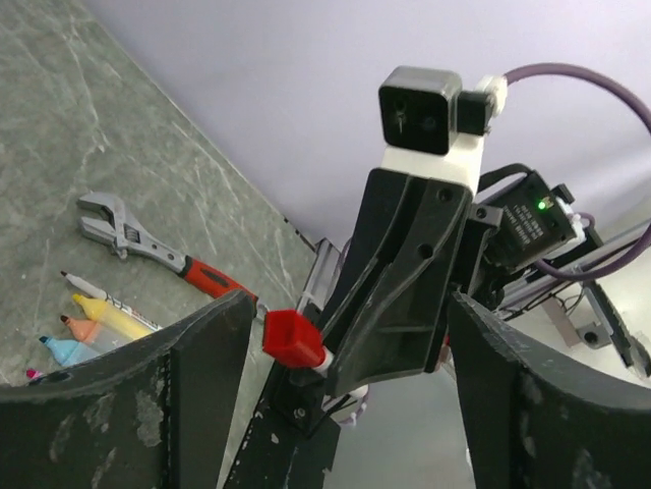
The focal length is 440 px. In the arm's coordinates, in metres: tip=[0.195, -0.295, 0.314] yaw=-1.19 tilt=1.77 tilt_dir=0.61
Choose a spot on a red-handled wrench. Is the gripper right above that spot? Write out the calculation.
Red-handled wrench: at (118, 229)
Where the gripper would land: (311, 324)
Error right in the picture: about -0.064 m
Error up in the picture: about 0.266 m
Picture right, in the arm's axes = (cos(yaw), sin(yaw)) = (cos(-1.19), sin(-1.19)) = (0.372, -0.928)
Picture up, in the arm's axes = (-sin(yaw), cos(yaw)) = (0.928, 0.372)
Move = error right * picture right + error up * picture up = -0.064 * (0.372, -0.928) + 0.266 * (0.928, 0.372) = (0.223, 0.158) m
Target = tip + move = (0.195, -0.295) + (0.223, 0.158) = (0.418, -0.137) m
Distance to move = sqrt(0.223^2 + 0.158^2) = 0.273 m
Lined up (within 0.02 m)? 0.273 >= 0.02, so no
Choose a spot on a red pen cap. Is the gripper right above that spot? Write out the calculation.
Red pen cap: at (291, 335)
Where the gripper would land: (311, 324)
Error right in the picture: about -0.011 m
Error up in the picture: about -0.017 m
Picture right, in the arm's axes = (cos(yaw), sin(yaw)) = (cos(-1.19), sin(-1.19)) = (0.372, -0.928)
Picture up, in the arm's axes = (-sin(yaw), cos(yaw)) = (0.928, 0.372)
Move = error right * picture right + error up * picture up = -0.011 * (0.372, -0.928) + (-0.017) * (0.928, 0.372) = (-0.020, 0.004) m
Target = tip + move = (0.195, -0.295) + (-0.020, 0.004) = (0.175, -0.291) m
Distance to move = sqrt((-0.020)^2 + 0.004^2) = 0.02040 m
Lined up (within 0.02 m)? 0.02040 >= 0.02, so no
